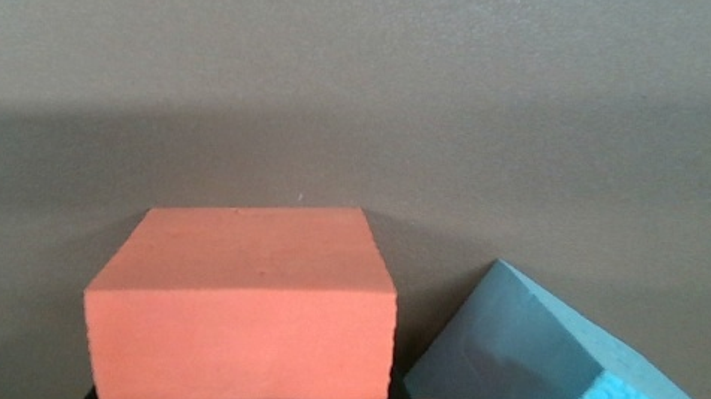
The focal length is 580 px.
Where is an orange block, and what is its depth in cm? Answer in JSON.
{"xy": [241, 325], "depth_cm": 11.3}
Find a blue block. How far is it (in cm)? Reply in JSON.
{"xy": [520, 360], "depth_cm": 13.3}
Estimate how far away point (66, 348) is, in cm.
17.6
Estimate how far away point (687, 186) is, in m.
0.167
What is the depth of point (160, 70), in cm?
16.1
